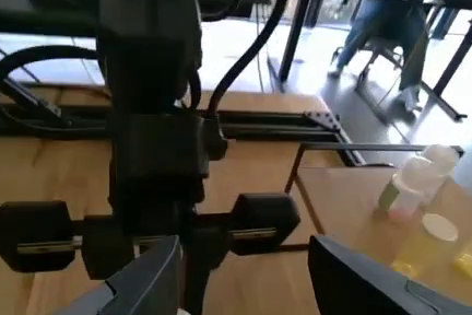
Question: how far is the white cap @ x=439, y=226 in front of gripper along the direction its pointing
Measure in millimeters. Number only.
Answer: 148

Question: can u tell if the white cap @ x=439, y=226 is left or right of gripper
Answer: right

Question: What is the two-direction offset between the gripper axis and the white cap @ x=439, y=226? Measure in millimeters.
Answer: right by 161, then down by 67

